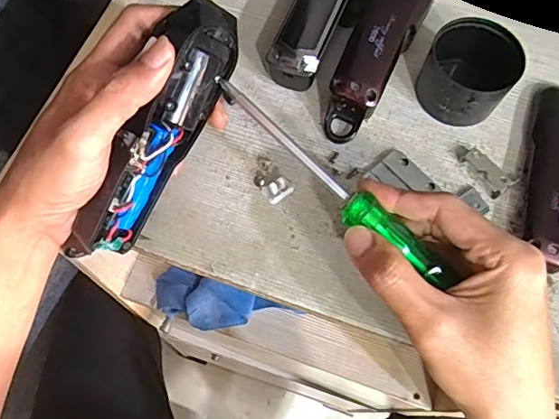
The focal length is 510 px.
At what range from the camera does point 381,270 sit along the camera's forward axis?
0.257 metres

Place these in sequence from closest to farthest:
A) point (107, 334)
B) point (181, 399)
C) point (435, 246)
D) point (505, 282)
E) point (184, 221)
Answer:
1. point (505, 282)
2. point (435, 246)
3. point (184, 221)
4. point (107, 334)
5. point (181, 399)

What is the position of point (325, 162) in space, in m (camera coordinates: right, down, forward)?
(0.032, -0.033, 0.351)

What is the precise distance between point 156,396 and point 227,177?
40.2cm

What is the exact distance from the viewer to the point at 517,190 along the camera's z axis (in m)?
0.345

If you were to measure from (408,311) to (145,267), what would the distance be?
41.4 cm

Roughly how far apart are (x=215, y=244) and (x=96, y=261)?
0.216 metres

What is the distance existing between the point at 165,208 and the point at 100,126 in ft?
0.303

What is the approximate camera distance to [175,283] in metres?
0.581

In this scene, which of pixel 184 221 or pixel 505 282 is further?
pixel 184 221

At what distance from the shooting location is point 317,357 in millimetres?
574

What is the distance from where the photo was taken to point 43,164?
258mm

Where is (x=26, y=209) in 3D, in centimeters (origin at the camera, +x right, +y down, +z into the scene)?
(-13.7, 0.0, 27.4)

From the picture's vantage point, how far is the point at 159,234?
33.0 centimetres

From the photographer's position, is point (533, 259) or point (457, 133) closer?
point (533, 259)

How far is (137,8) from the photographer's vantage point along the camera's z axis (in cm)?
27.9

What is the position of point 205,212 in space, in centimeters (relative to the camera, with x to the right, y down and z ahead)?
(-4.9, 0.2, 33.6)

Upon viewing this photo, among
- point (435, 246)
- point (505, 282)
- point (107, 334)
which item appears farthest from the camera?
point (107, 334)

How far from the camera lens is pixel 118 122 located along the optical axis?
0.258 metres

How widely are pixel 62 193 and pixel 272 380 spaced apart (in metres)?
0.963

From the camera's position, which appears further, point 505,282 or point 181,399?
point 181,399

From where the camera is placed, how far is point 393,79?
1.235 ft

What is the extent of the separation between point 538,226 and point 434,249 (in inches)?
2.95
